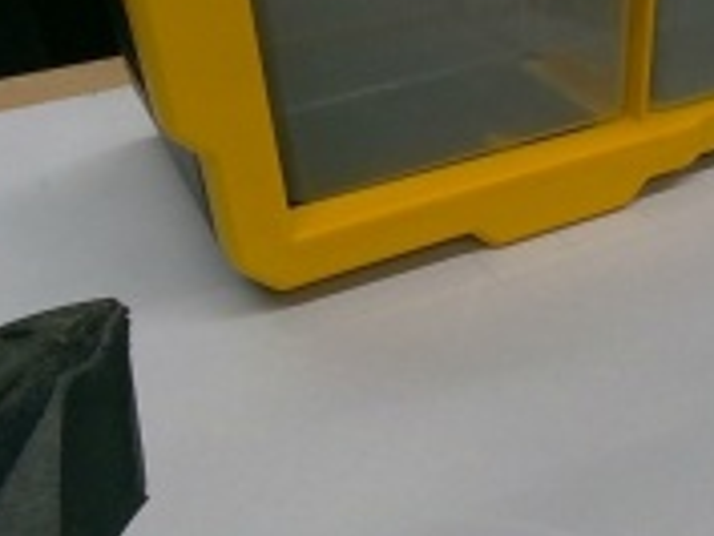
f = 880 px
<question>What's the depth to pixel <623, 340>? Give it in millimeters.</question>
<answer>Depth: 222 mm.</answer>
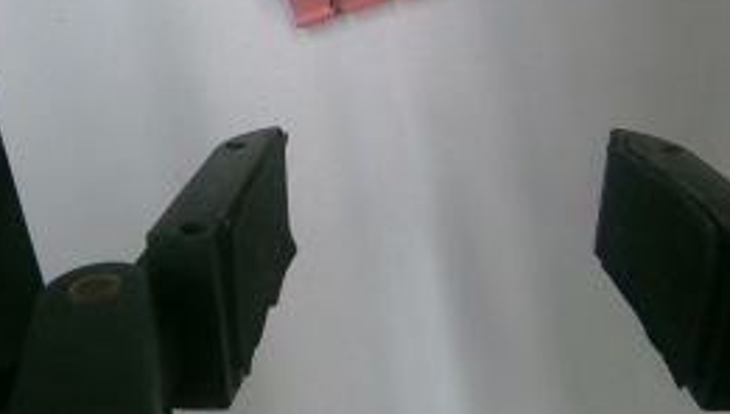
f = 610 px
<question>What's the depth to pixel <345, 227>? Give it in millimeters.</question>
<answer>Depth: 189 mm.</answer>
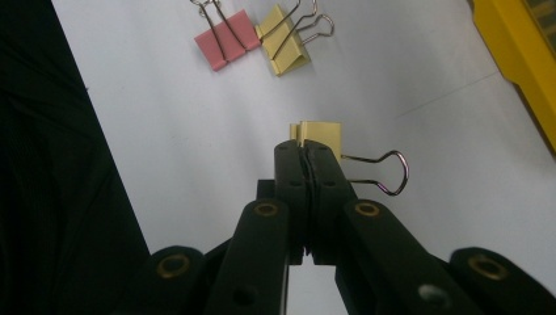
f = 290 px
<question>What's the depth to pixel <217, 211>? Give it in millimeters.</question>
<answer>Depth: 217 mm.</answer>
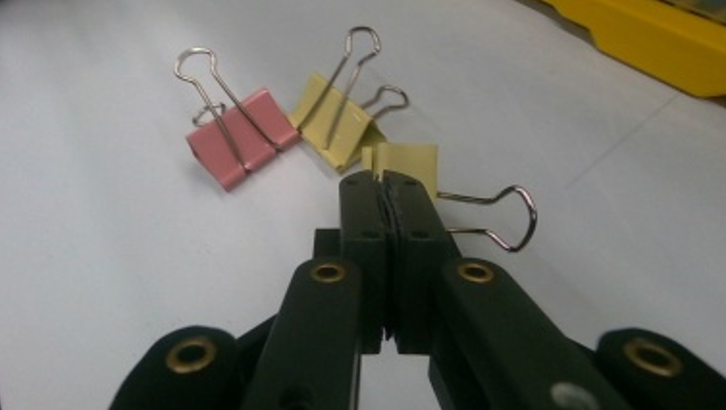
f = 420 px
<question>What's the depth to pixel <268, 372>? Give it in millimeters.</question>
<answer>Depth: 53 mm.</answer>
